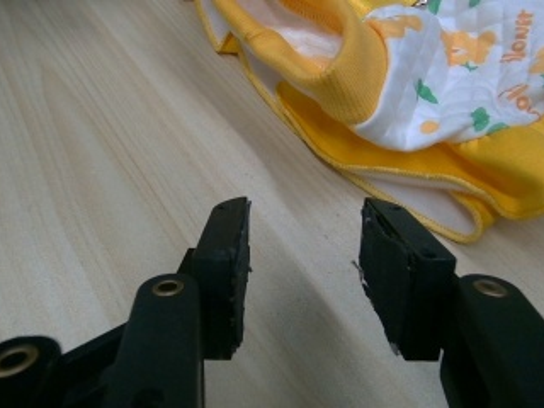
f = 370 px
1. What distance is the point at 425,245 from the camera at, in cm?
It's roughly 7.4 cm from the lens.
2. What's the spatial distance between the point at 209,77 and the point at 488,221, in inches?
5.5 in
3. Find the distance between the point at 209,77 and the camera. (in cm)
Maybe 18.4 cm.
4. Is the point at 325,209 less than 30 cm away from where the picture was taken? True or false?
True.
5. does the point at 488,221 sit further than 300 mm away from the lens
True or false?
False.
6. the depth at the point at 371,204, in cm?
9.6 cm, roughly.
